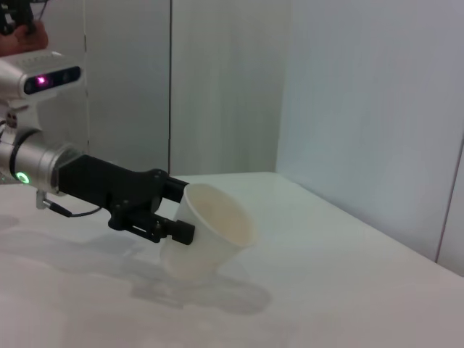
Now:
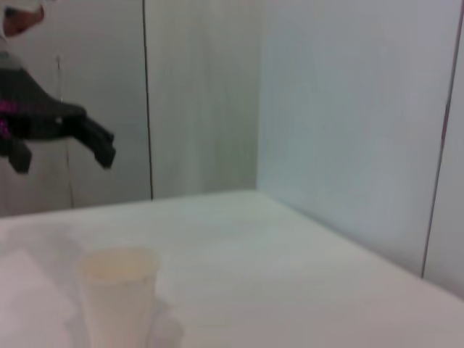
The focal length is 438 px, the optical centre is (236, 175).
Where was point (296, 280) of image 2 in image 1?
[312, 254]
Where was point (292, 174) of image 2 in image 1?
[312, 156]
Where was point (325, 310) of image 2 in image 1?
[340, 282]
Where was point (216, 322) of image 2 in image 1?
[234, 285]
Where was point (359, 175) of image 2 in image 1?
[379, 158]
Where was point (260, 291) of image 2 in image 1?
[277, 261]
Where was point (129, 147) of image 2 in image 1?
[149, 129]
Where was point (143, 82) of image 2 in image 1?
[166, 64]
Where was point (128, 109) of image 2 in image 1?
[151, 91]
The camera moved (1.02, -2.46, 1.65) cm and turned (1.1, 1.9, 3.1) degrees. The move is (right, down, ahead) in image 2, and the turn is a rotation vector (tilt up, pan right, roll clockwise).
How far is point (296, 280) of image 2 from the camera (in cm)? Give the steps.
Match in image 1: (312, 254)
Lens distortion: small
Without the rotation = (312, 254) rotated by (-1.1, -1.9, -3.1) degrees = (302, 258)
Parallax in y = 258 - 280 = -22 px
Pixels from centre = 258 - 175 = 83 px
Depth = (focal length * move down - pixels from centre * move ahead) / parallax = (438 * (-2.46) - 83 * 1.65) / (-22) = (-1077.48 - 136.95) / (-22) = -1214.43 / (-22) = 55.2 cm
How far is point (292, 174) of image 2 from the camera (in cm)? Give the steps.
Match in image 1: (312, 156)
Lens distortion: small
Without the rotation = (312, 156) rotated by (-1.1, -1.9, -3.1) degrees = (296, 161)
Parallax in y = 161 - 174 = -13 px
Pixels from centre = 161 - 175 = -14 px
Depth = (focal length * move down - pixels from centre * move ahead) / parallax = (438 * (-2.46) - (-14) * 1.65) / (-13) = (-1077.48 - (-23.1)) / (-13) = -1054.38 / (-13) = 81.1 cm
